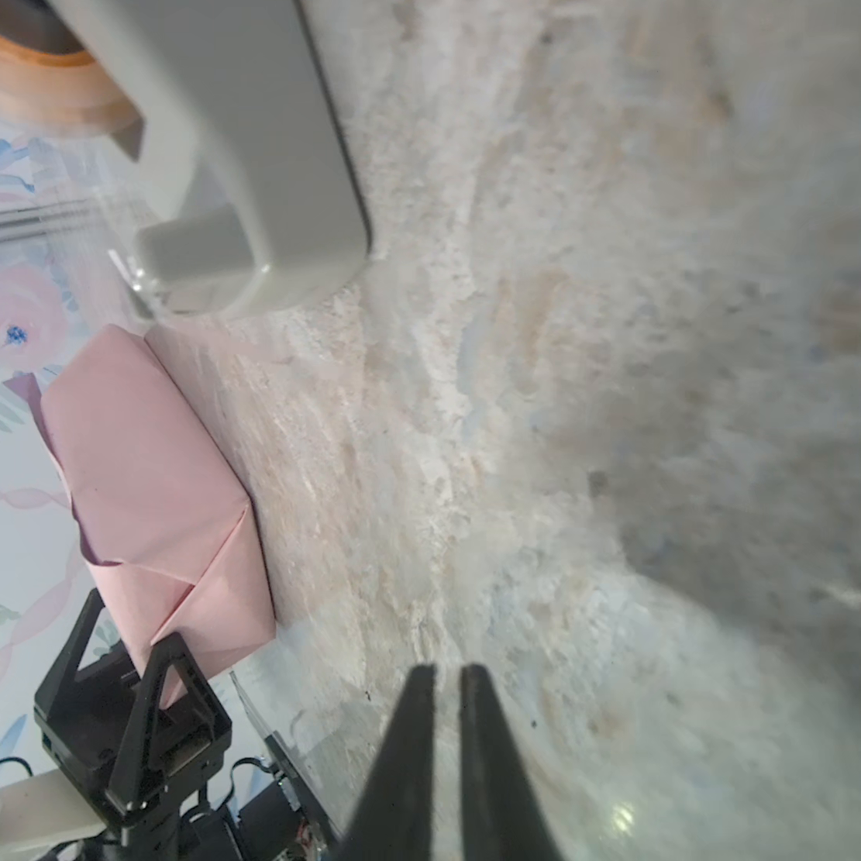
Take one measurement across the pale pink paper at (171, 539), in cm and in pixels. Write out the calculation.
Real size ≈ 21.9 cm
Endpoints: (82, 350), (231, 666)
Apparent size = √((231 - 82)² + (666 - 350)²) = 349 px
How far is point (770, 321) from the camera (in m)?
0.061
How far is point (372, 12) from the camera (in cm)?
9.4
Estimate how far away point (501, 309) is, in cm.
9.5
